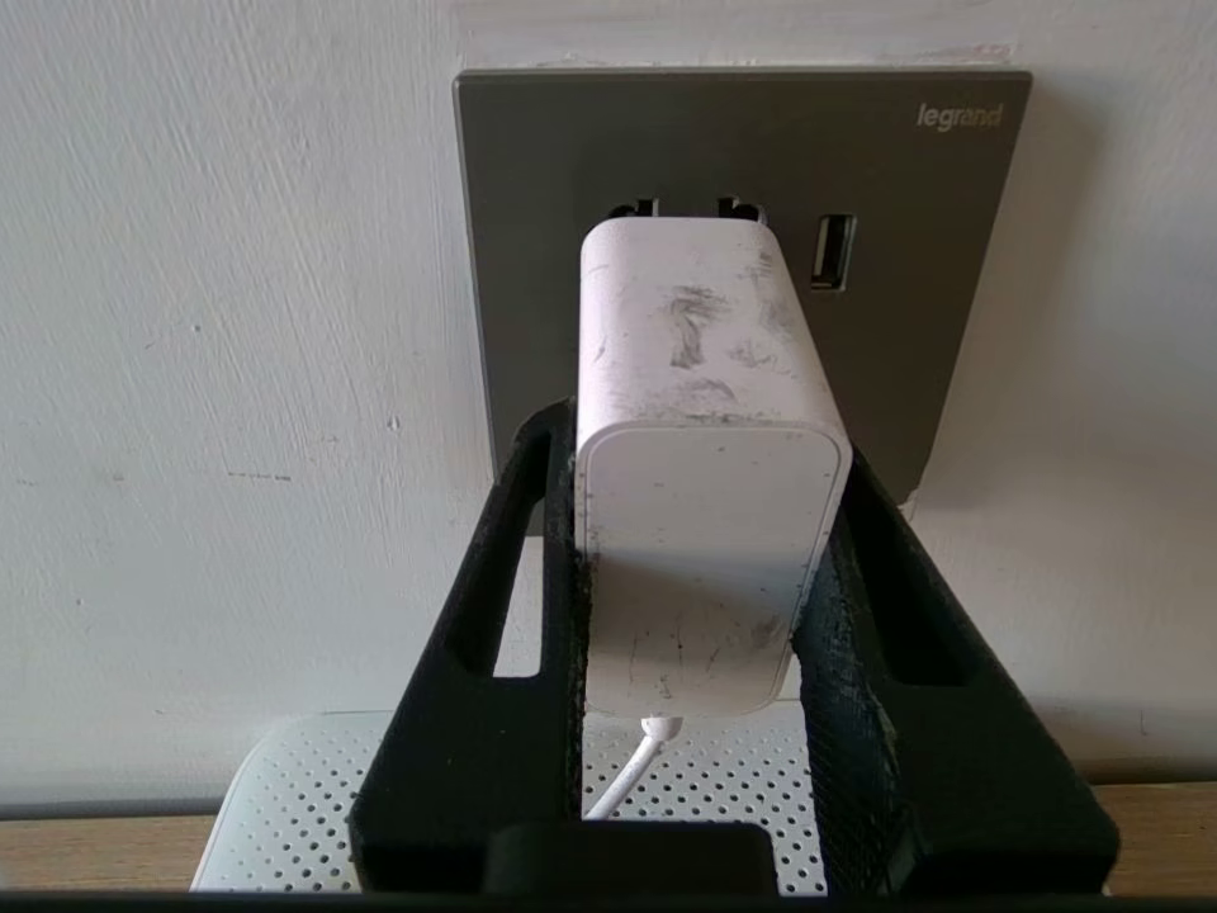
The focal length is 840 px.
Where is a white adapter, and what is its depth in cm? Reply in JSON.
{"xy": [713, 445], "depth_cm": 8.7}
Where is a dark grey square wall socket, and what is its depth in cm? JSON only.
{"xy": [858, 156], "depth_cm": 12.9}
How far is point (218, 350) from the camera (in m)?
0.156
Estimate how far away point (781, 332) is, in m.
0.099
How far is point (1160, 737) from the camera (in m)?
0.229
